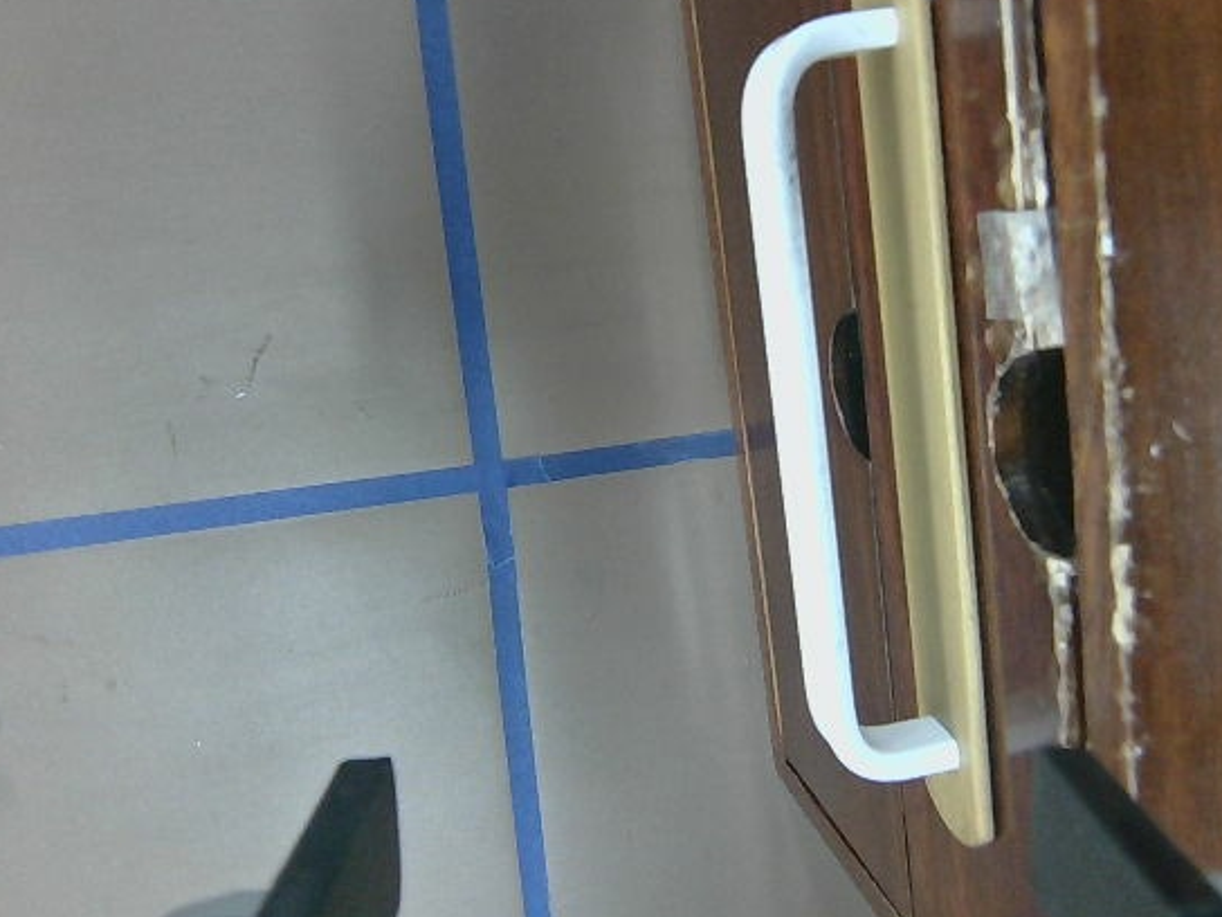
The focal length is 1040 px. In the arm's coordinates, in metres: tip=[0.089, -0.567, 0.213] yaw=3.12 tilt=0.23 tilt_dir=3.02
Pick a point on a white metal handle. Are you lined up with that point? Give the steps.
White metal handle: at (917, 747)
Where the gripper would land: (527, 487)
Gap right in the picture ≈ 0.065 m
Gap up in the picture ≈ -0.030 m
Picture right, in the arm's axes = (cos(yaw), sin(yaw)) = (cos(3.12), sin(3.12)) = (-1.000, 0.022)
Picture up, in the arm's axes = (-sin(yaw), cos(yaw)) = (-0.022, -1.000)
Move = gap right × picture right + gap up × picture up = 0.065 × (-1.000, 0.022) + (-0.030) × (-0.022, -1.000) = (-0.064, 0.031) m
New position = tip + move = (0.089, -0.567) + (-0.064, 0.031) = (0.025, -0.536) m
Distance to move = √((-0.064)² + 0.031²) = 0.071 m
Lined up (within 0.02 m)? 0.071 ≥ 0.02, so no
